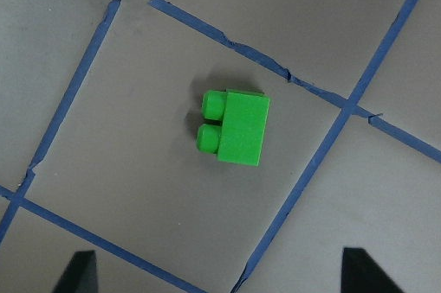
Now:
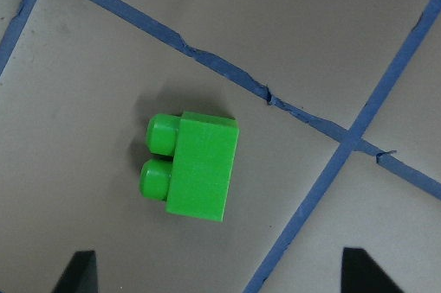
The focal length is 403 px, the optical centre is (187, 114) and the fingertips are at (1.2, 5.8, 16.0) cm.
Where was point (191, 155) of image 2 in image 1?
[235, 119]
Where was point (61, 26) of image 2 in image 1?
[136, 28]
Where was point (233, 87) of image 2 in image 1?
[262, 70]
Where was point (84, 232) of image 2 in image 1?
[153, 181]
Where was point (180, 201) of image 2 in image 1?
[228, 152]
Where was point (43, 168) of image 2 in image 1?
[122, 133]
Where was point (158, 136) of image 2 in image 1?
[211, 106]
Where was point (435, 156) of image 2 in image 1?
[411, 117]
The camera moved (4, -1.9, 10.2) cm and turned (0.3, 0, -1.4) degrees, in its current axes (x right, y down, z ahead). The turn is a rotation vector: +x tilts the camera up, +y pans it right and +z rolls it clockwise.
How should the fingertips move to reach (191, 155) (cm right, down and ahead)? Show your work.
In image 1: (235, 119)
Lens distortion: small
Without the rotation = (235, 119) rotated by (-0.3, 0, 1.4) degrees = (235, 122)
Disparity in x = 235 - 191 = 44 px
Pixels from centre = 235 - 187 = 48 px
Depth = (focal length · move right - pixels from centre · move ahead) / disparity = (403 · 4 - 48 · 10.2) / 44 = (1612 - 489.6) / 44 = 1122.4 / 44 = 25.5 cm
Right of the camera = (x - centre x) · depth / focal length = (191 - 187) · 25.5 / 403 = 0.3 cm
Down from the camera = (y - centre y) · depth / focal length = (155 - 114) · 25.5 / 403 = 2.6 cm
Offset = (right, down, depth) - fingertips = (0.3, 2.6, 25.5) - (1.2, 5.8, 16.0) = (-0.9, -3.2, 9.5) cm
Between the fingers? no
